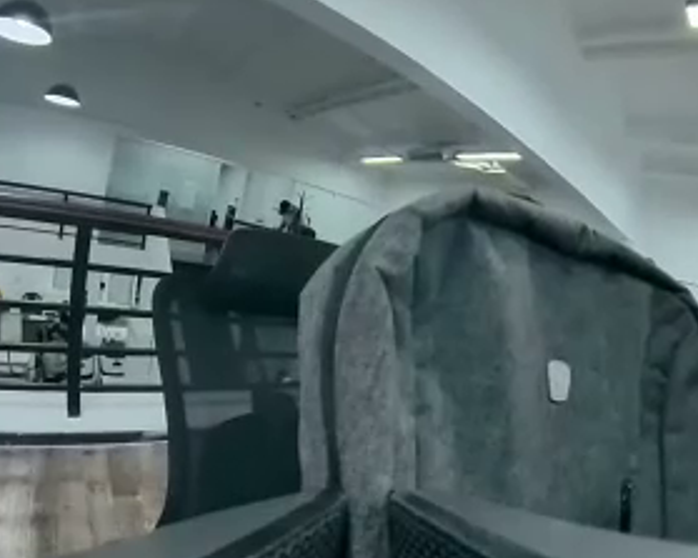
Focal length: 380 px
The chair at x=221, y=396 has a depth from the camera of 65 cm.
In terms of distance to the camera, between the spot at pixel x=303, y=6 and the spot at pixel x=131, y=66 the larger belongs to the spot at pixel x=131, y=66.
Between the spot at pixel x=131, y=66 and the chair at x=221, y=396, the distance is 596 cm.
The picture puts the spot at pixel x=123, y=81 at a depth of 474 cm.
